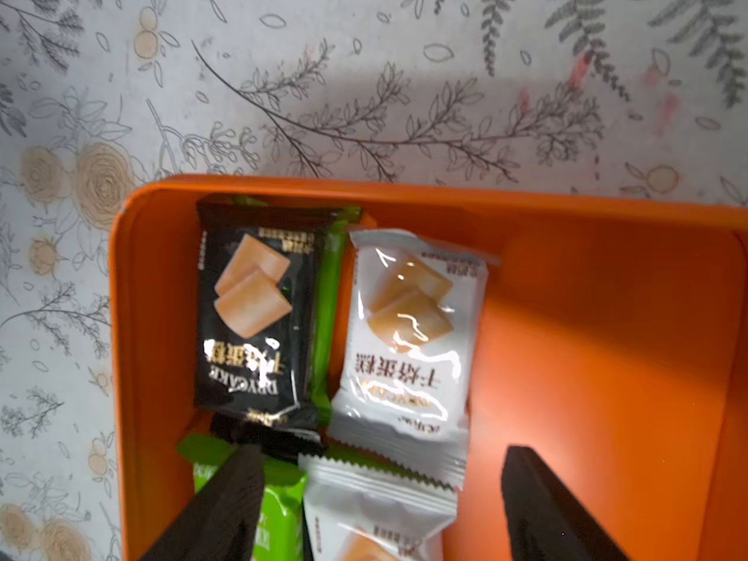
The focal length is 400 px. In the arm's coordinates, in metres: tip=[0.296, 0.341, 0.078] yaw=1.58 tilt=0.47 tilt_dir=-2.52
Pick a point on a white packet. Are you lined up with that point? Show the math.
White packet: at (411, 329)
Spot straight below the gripper: (419, 391)
Gap right in the image ~ -0.003 m
Gap up in the image ~ 0.020 m
Image right, in the arm's axes = (cos(yaw), sin(yaw)) = (cos(1.58), sin(1.58)) = (-0.009, 1.000)
Image up, in the arm's axes = (-sin(yaw), cos(yaw)) = (-1.000, -0.009)
Move = gap right * image right + gap up * image up = -0.003 * (-0.009, 1.000) + 0.020 * (-1.000, -0.009) = (-0.020, -0.003) m
Goal = tip + move = (0.296, 0.341) + (-0.020, -0.003) = (0.276, 0.338) m
Length of the move = sqrt((-0.020)**2 + (-0.003)**2) = 0.02022 m
Lined up (within 0.02 m)? 0.02022 >= 0.02, so no
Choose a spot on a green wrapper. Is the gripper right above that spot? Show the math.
Green wrapper: at (328, 306)
Spot straight below the gripper: (419, 391)
Gap right in the image ~ -0.034 m
Gap up in the image ~ 0.025 m
Image right, in the arm's axes = (cos(yaw), sin(yaw)) = (cos(1.58), sin(1.58)) = (-0.009, 1.000)
Image up, in the arm's axes = (-sin(yaw), cos(yaw)) = (-1.000, -0.009)
Move = gap right * image right + gap up * image up = -0.034 * (-0.009, 1.000) + 0.025 * (-1.000, -0.009) = (-0.025, -0.034) m
Goal = tip + move = (0.296, 0.341) + (-0.025, -0.034) = (0.271, 0.307) m
Length of the move = sqrt((-0.025)**2 + (-0.034)**2) = 0.042 m
Lined up (within 0.02 m)? 0.042 >= 0.02, so no
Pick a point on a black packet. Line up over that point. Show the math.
Black packet: at (254, 312)
Spot straight below the gripper: (419, 391)
Gap right in the image ~ -0.055 m
Gap up in the image ~ 0.026 m
Image right, in the arm's axes = (cos(yaw), sin(yaw)) = (cos(1.58), sin(1.58)) = (-0.009, 1.000)
Image up, in the arm's axes = (-sin(yaw), cos(yaw)) = (-1.000, -0.009)
Move = gap right * image right + gap up * image up = -0.055 * (-0.009, 1.000) + 0.026 * (-1.000, -0.009) = (-0.026, -0.055) m
Goal = tip + move = (0.296, 0.341) + (-0.026, -0.055) = (0.270, 0.286) m
Length of the move = sqrt((-0.026)**2 + (-0.055)**2) = 0.061 m
Already lined up (within 0.02 m)? 0.061 >= 0.02, so no
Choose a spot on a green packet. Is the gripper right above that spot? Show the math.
Green packet: at (277, 526)
Spot straight below the gripper: (419, 391)
Gap right in the image ~ -0.046 m
Gap up in the image ~ -0.045 m
Image right, in the arm's axes = (cos(yaw), sin(yaw)) = (cos(1.58), sin(1.58)) = (-0.009, 1.000)
Image up, in the arm's axes = (-sin(yaw), cos(yaw)) = (-1.000, -0.009)
Move = gap right * image right + gap up * image up = -0.046 * (-0.009, 1.000) + (-0.045) * (-1.000, -0.009) = (0.045, -0.046) m
Goal = tip + move = (0.296, 0.341) + (0.045, -0.046) = (0.341, 0.295) m
Length of the move = sqrt(0.045**2 + (-0.046)**2) = 0.064 m
Lined up (within 0.02 m)? 0.064 >= 0.02, so no
